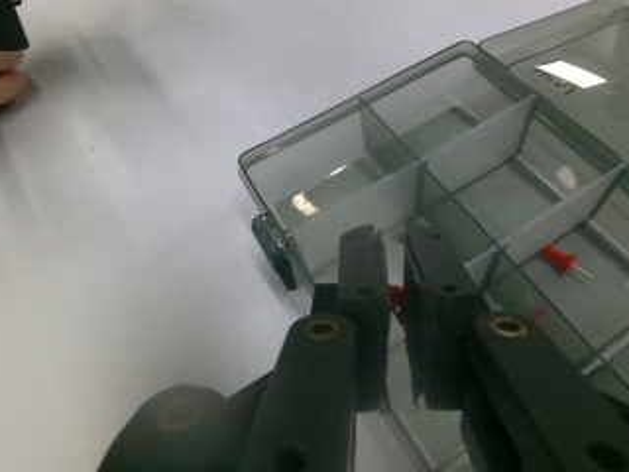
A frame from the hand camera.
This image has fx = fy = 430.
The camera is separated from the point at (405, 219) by twenty-one centimetres.
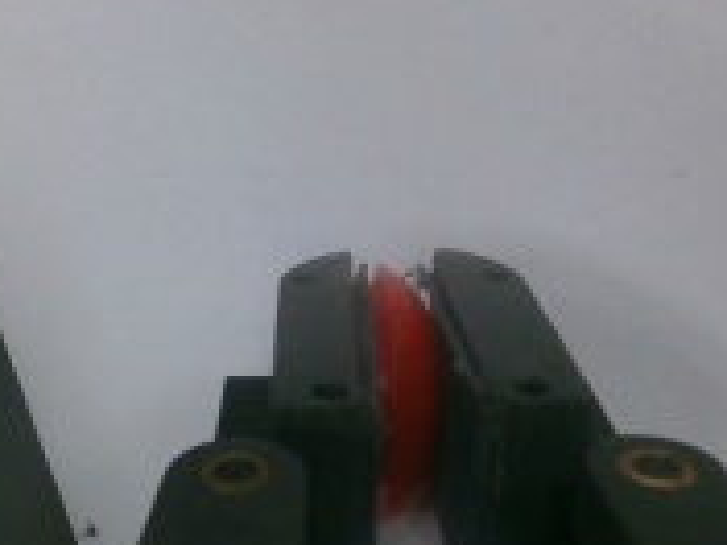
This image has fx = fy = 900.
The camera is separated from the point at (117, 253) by fourteen centimetres.
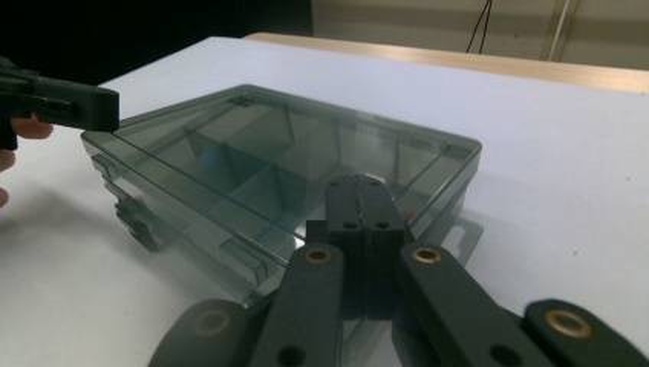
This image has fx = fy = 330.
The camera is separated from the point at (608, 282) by sixteen centimetres.
